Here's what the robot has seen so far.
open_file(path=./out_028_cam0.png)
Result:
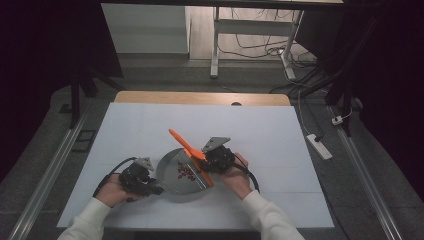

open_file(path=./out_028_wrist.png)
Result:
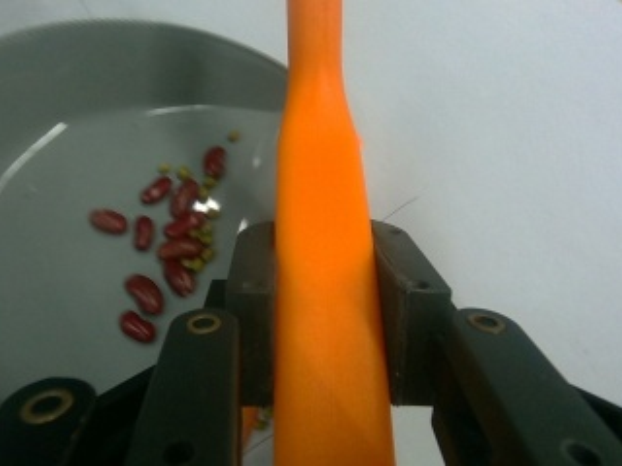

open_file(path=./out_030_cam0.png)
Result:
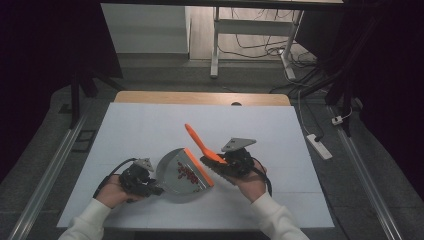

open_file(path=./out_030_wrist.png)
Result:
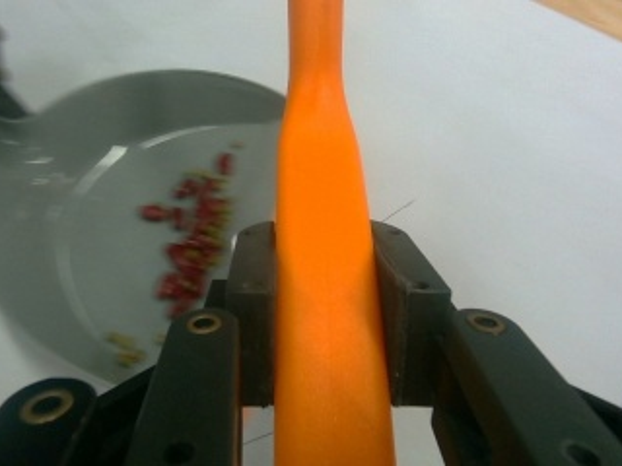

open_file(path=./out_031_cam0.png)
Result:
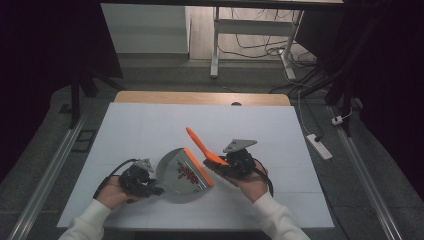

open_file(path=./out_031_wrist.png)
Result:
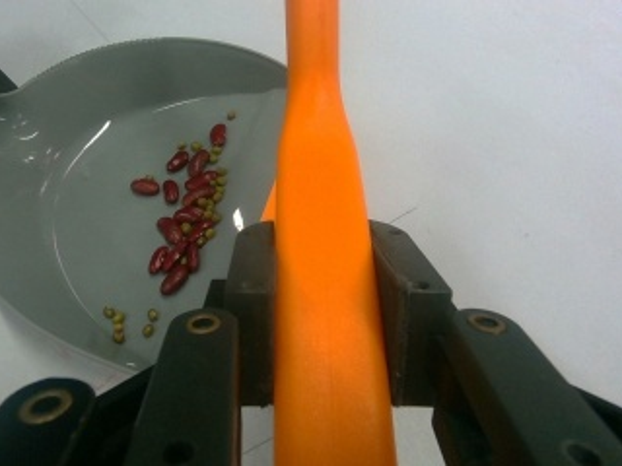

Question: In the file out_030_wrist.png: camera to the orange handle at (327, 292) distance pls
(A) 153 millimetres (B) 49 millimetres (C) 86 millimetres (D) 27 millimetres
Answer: C

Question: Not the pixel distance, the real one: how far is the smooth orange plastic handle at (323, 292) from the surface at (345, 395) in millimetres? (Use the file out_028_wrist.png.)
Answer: 20 millimetres.

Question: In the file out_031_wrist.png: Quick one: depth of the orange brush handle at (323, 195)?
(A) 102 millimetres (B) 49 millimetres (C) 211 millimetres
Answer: A

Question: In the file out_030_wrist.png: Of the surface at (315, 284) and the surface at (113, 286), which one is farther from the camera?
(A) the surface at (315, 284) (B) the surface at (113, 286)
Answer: B

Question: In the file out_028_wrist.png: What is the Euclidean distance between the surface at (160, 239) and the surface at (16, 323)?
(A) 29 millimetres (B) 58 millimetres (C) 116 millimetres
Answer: B

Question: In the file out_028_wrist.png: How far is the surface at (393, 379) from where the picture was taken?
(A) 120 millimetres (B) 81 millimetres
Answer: B

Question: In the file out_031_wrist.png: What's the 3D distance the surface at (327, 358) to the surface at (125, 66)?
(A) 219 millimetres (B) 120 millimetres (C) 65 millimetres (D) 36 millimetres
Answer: A

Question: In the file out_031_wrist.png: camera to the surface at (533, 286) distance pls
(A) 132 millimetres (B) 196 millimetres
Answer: B

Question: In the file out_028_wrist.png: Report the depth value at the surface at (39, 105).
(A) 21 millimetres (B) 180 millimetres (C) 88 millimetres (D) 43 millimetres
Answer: B

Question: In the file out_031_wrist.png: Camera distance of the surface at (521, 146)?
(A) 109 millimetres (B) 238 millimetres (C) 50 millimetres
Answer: B

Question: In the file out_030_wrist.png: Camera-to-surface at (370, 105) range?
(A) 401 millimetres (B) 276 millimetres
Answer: B

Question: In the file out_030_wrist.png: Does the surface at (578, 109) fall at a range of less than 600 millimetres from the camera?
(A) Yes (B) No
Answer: A

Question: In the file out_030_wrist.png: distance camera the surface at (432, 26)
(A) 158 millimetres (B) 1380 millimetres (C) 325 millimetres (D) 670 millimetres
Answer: C

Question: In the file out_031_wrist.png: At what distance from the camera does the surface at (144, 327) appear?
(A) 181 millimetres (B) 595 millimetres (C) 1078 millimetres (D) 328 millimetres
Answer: A

